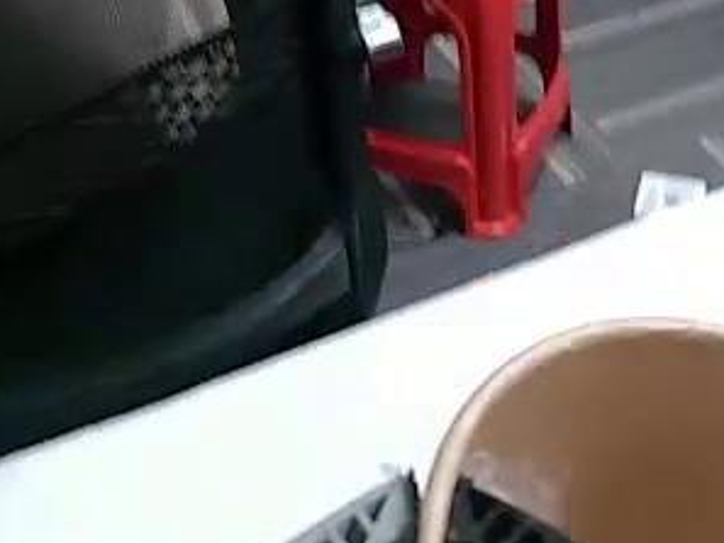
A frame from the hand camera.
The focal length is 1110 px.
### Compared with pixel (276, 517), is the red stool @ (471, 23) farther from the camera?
Yes.

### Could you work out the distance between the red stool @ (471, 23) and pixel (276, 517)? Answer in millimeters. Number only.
579

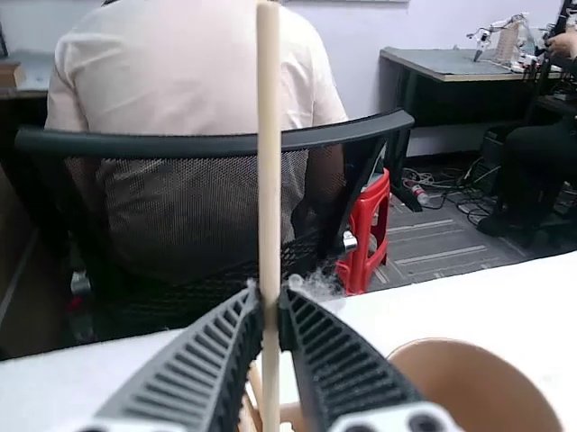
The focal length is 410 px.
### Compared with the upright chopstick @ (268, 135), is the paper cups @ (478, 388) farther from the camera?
Yes.

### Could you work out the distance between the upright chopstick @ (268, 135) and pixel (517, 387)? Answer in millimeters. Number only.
161

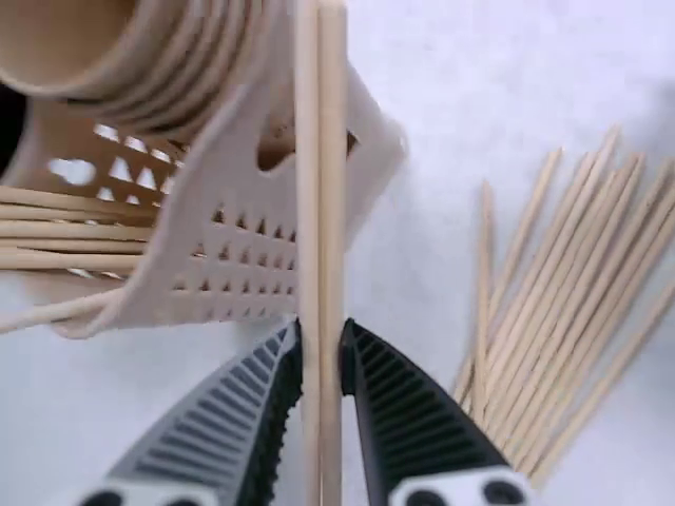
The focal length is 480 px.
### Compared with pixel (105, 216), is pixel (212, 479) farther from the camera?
No.

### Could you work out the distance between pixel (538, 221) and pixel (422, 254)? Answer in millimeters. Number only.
62

